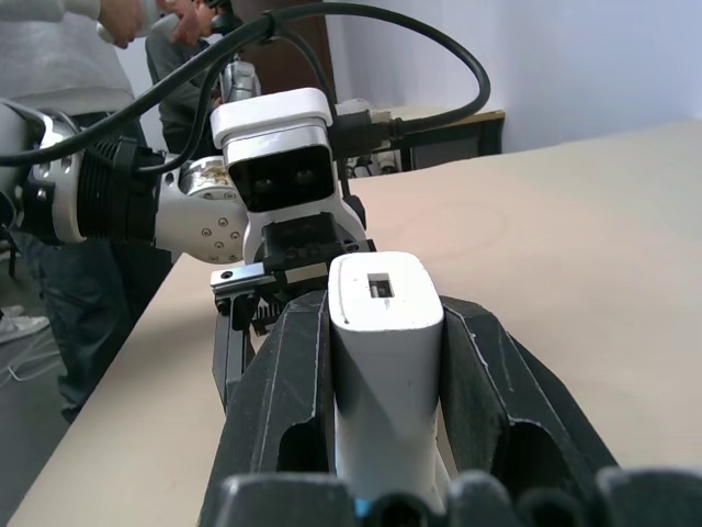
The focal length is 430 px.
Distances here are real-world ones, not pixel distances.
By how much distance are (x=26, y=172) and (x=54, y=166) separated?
0.050 feet

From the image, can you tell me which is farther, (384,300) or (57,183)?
(57,183)

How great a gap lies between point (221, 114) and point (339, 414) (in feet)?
0.392

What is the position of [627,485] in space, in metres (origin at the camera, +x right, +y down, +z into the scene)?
(0.031, 0.025, 0.047)

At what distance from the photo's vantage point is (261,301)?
7.66 inches

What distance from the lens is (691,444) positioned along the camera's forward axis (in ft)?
0.572

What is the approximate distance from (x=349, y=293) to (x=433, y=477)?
48mm

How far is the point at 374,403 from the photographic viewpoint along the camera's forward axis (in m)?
0.084

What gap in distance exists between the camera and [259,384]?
0.210 ft

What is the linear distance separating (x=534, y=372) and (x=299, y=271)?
0.426 feet

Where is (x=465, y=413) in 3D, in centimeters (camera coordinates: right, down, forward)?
(2.0, 2.5, 7.2)

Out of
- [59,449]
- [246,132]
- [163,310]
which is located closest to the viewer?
[246,132]

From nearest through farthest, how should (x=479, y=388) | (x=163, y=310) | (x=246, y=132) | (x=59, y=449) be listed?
(x=479, y=388) → (x=246, y=132) → (x=59, y=449) → (x=163, y=310)

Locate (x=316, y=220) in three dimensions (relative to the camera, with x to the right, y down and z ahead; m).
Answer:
(-0.013, -0.020, 0.199)

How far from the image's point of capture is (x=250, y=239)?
207mm

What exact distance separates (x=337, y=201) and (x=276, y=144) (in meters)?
0.050

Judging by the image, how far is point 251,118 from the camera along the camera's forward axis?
156 millimetres

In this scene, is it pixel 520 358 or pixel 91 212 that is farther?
pixel 91 212

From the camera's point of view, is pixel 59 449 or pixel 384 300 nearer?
pixel 384 300

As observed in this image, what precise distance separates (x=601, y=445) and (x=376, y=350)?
0.037 meters

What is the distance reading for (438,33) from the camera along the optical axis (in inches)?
8.15

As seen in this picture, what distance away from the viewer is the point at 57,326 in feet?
2.896

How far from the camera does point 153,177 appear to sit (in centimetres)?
24.5
